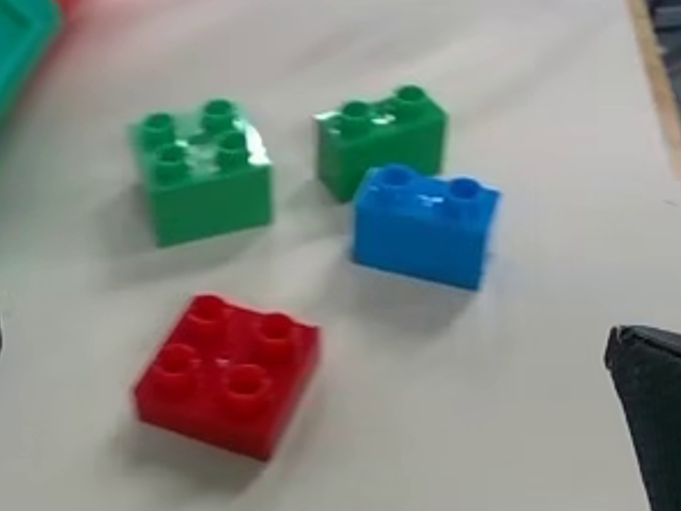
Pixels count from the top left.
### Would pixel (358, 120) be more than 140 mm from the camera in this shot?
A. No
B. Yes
B.

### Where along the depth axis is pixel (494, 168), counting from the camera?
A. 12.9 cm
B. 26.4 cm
B.

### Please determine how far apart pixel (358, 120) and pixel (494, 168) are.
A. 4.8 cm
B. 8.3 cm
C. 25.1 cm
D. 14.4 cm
A.

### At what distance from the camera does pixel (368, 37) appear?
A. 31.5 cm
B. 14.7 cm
A.

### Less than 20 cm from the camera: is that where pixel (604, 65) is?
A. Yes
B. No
B.

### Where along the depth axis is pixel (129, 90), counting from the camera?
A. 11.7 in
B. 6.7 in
A.

